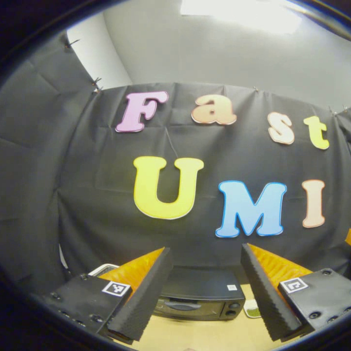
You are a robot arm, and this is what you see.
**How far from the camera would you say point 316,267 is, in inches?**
~17.0 inches

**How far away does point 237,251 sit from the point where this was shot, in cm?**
~65.0 centimetres

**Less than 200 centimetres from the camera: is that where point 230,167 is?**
Yep

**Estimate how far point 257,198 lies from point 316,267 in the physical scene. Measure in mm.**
~626 millimetres

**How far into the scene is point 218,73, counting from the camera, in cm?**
~172.8 centimetres

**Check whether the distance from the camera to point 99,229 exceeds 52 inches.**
Nope

